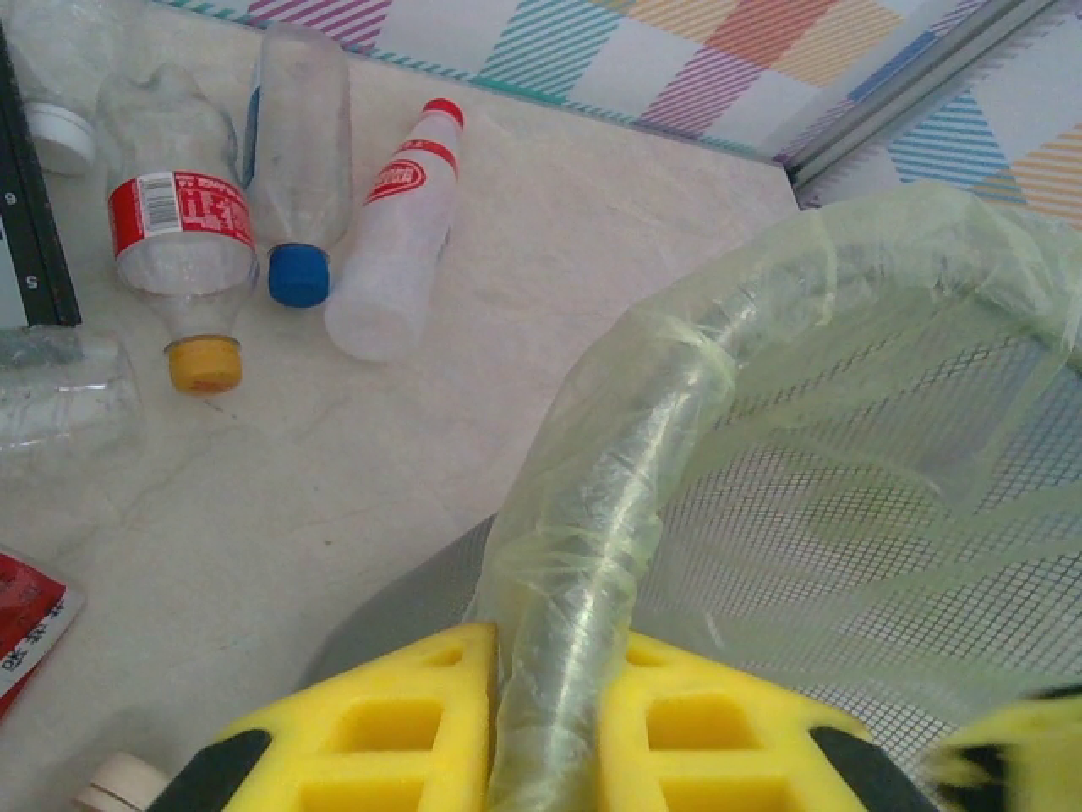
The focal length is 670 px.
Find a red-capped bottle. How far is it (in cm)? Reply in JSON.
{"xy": [398, 229], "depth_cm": 35.9}
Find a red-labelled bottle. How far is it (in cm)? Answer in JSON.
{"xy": [178, 229], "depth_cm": 29.4}
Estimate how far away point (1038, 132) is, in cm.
59.5
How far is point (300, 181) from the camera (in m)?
0.368
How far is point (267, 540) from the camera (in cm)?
32.2
